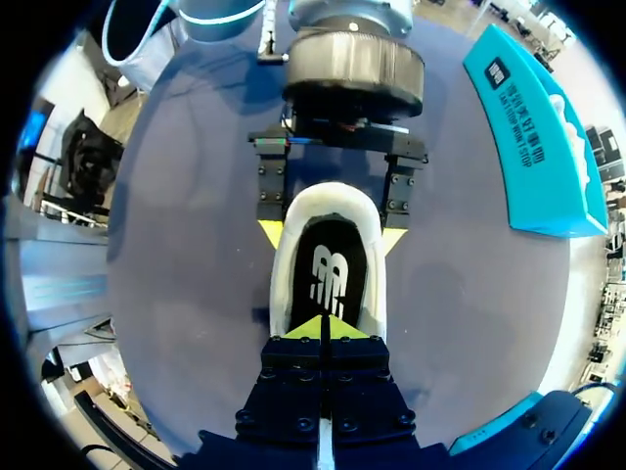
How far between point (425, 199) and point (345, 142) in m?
0.13

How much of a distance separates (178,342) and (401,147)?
32.3 cm

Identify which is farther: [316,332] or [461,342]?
[461,342]

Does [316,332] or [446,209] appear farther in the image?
[446,209]

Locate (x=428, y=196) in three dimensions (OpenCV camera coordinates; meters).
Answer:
(0.117, -0.051, 0.213)

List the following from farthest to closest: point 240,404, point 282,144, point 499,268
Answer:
point 499,268 → point 240,404 → point 282,144

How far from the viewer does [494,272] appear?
211mm

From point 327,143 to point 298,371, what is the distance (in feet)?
0.45

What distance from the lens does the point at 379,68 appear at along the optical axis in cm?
5.5

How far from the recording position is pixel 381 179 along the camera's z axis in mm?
212

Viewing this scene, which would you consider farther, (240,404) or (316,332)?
(240,404)

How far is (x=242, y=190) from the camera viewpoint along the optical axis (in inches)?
8.15

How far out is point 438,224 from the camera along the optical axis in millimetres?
212

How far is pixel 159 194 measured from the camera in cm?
20.3

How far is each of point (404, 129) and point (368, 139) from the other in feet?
0.09

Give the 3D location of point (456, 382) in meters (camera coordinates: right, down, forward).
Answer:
(0.187, 0.204, 0.200)

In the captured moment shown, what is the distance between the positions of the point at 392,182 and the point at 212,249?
0.19m

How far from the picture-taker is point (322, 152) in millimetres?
212

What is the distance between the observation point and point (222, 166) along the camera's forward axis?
0.21 meters

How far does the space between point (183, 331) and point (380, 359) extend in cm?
24.5

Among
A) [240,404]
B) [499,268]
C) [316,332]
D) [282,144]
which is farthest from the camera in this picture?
[499,268]

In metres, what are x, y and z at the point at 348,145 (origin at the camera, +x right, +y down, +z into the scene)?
(0.015, -0.065, 0.130)

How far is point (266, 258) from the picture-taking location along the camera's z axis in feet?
0.67
